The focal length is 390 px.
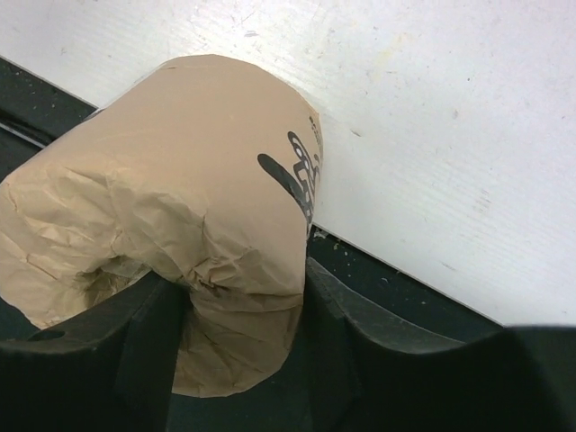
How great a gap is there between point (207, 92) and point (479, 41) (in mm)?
164

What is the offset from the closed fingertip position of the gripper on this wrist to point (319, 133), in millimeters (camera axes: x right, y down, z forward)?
(35, -62, 62)

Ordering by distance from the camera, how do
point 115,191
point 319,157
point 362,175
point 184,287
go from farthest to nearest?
point 362,175 > point 319,157 > point 184,287 > point 115,191

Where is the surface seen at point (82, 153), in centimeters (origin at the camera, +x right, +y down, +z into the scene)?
(-5.8, -1.8, 10.4)

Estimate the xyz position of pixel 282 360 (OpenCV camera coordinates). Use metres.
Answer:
(-0.002, 0.047, 0.129)

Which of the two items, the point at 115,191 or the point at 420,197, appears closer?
the point at 115,191

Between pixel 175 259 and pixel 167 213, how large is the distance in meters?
0.01

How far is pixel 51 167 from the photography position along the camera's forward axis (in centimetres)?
10.2

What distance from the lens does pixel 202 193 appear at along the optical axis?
104 mm

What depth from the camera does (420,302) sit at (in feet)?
0.80

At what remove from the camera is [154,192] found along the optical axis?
0.327ft

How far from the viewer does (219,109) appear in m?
0.14

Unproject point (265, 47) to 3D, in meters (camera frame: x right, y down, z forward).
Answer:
(-0.012, -0.092, 0.212)

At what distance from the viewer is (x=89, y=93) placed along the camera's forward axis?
204mm

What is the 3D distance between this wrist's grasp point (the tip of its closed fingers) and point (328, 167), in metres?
0.10

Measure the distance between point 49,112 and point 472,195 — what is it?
24.4 centimetres

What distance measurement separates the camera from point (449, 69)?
226 millimetres

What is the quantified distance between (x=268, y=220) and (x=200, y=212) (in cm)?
2.2

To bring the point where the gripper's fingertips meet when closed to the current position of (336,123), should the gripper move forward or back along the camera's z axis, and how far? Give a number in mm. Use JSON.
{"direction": "forward", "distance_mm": 74}

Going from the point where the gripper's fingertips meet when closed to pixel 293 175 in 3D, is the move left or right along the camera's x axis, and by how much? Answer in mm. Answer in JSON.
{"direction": "right", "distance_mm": 20}

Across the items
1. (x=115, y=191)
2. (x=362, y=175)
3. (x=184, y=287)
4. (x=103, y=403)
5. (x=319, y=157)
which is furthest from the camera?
(x=362, y=175)

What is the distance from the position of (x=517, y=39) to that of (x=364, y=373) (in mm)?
233

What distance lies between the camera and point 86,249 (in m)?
0.11

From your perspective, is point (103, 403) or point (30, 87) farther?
point (30, 87)

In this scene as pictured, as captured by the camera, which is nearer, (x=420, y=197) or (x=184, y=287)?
(x=184, y=287)

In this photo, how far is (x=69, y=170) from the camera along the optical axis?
10.1 cm

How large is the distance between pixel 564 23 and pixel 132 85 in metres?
0.24
